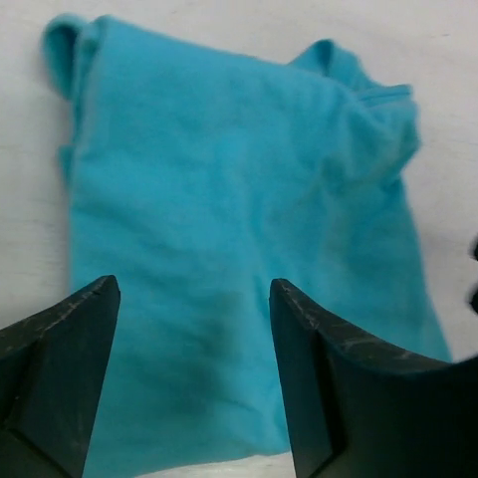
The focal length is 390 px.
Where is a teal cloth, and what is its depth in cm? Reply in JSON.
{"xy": [224, 173], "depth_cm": 18.2}
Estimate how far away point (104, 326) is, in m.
0.133
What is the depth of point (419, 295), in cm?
21.4
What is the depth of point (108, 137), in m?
0.159
